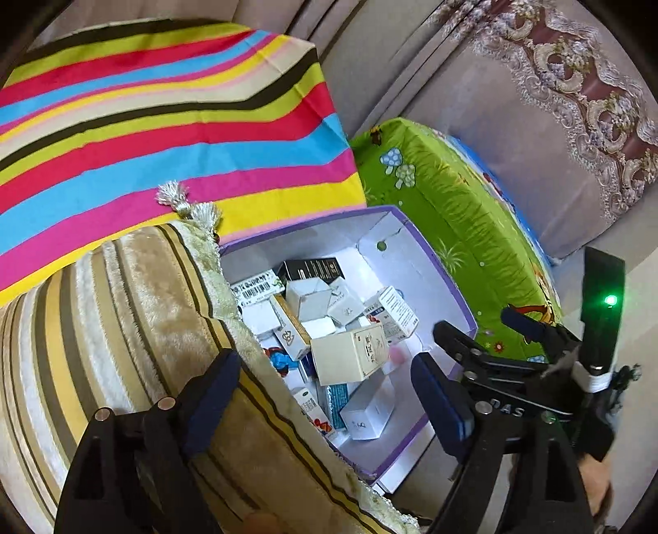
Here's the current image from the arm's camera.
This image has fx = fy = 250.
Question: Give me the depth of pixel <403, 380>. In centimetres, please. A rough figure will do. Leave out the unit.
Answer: 36

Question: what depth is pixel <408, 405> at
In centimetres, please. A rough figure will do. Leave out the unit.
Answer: 28

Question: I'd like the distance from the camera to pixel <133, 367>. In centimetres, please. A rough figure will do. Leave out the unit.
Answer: 8

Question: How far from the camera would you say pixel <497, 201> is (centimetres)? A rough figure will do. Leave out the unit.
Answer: 55

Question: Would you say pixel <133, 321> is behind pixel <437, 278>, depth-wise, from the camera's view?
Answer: No

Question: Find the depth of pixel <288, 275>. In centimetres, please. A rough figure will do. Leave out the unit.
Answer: 31

